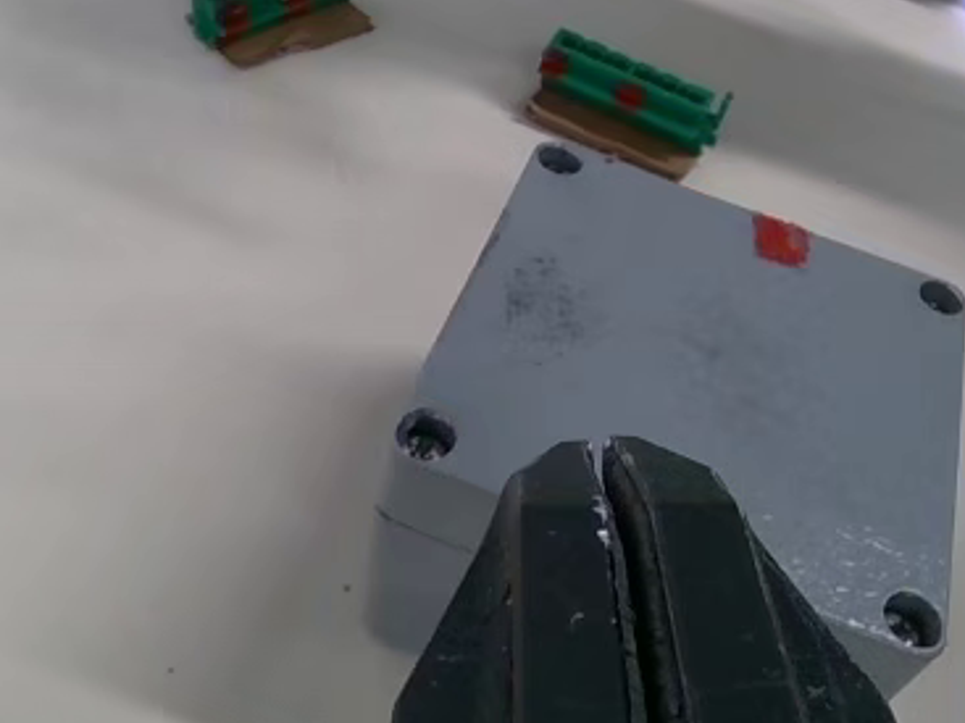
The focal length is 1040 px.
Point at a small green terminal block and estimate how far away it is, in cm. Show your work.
Location: (585, 72)
Opposite edges: (541, 56), (719, 128)
Apparent span = sqrt((719 - 541)**2 + (128 - 56)**2) = 192 px
True span ~ 4.8 cm
Depth = focal length * true span / apparent span = 1040 * 4.8 / 192 = 26.0 cm
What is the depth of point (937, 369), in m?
0.163
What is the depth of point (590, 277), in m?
0.164
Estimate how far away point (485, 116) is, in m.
0.271
